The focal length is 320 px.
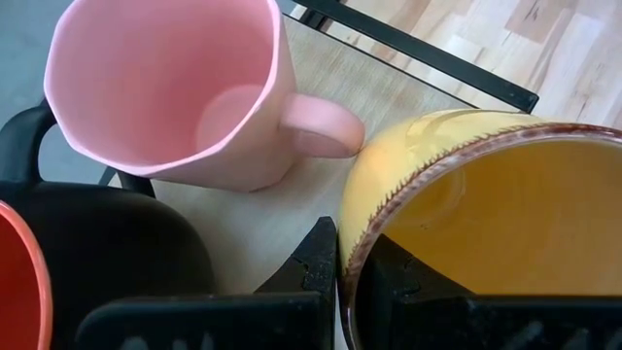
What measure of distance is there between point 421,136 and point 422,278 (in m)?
0.04

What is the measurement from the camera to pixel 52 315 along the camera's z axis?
3.34 inches

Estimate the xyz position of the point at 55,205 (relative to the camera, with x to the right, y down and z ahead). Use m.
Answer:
(-0.090, 0.010, 0.109)

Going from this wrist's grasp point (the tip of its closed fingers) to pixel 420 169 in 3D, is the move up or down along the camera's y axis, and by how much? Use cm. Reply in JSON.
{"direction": "up", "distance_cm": 2.1}

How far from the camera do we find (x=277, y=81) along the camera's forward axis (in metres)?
0.10

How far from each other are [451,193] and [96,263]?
0.477ft

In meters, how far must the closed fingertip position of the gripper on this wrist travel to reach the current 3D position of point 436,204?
0.06

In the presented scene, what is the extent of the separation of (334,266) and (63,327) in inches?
3.07

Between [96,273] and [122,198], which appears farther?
[122,198]

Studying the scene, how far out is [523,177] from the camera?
0.404 ft

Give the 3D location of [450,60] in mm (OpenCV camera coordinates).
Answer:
(73, -63, 167)

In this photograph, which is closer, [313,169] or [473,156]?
[473,156]

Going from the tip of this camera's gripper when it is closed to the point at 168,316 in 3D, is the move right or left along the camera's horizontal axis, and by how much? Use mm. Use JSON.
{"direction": "left", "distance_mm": 26}

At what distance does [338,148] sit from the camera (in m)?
0.13

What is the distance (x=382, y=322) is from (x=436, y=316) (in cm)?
2.6

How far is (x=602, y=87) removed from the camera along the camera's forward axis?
0.34 m

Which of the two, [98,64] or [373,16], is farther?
[373,16]

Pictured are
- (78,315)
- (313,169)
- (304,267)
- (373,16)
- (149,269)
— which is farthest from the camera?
(373,16)

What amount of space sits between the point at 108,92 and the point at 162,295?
0.08 meters

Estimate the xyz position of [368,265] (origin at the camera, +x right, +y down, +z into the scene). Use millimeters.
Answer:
(13, 21, 75)

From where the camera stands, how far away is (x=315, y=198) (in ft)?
0.66

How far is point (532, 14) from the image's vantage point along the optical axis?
0.37 m

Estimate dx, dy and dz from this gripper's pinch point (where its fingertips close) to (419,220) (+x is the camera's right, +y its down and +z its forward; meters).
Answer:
(0.041, 0.001, 0.042)

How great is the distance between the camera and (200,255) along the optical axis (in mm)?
158

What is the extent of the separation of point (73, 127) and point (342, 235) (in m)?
0.10

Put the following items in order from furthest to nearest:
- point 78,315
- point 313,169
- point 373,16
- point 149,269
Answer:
point 373,16 > point 313,169 > point 149,269 > point 78,315

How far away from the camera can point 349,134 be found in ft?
0.41
